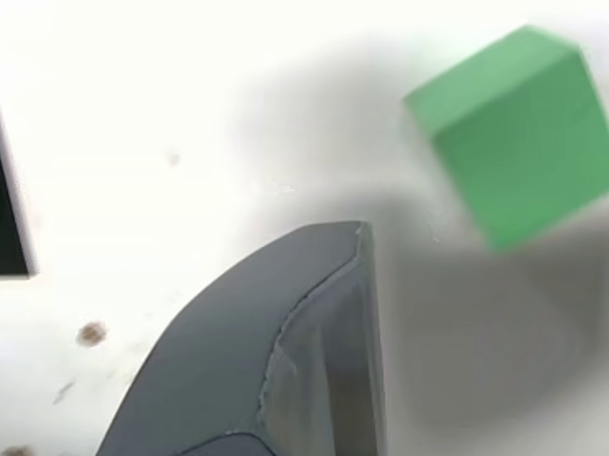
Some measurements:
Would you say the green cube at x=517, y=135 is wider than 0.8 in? Yes
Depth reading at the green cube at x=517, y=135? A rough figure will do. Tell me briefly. Roughly 6 in.
